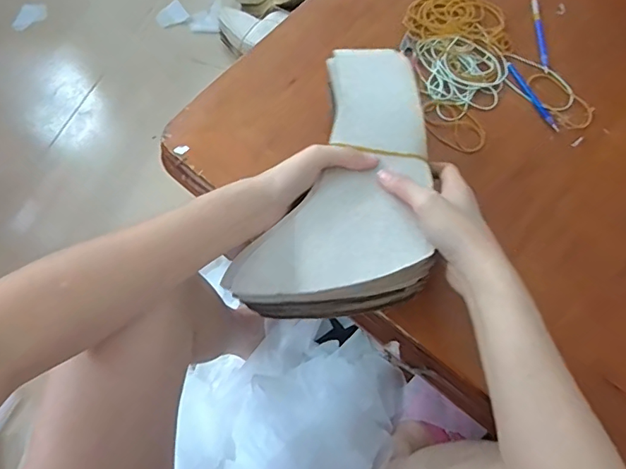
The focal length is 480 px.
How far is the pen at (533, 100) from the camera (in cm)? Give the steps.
Edge pixels: (507, 65), (558, 131)
Actual span parallel to the image plane ≈ 9.8 cm
Span in pixels = sqrt((558 - 507)^2 + (131 - 65)^2) = 83 px
Depth = focal length * actual span / span in pixels = 480 * 9.8 / 83 = 56.7 cm
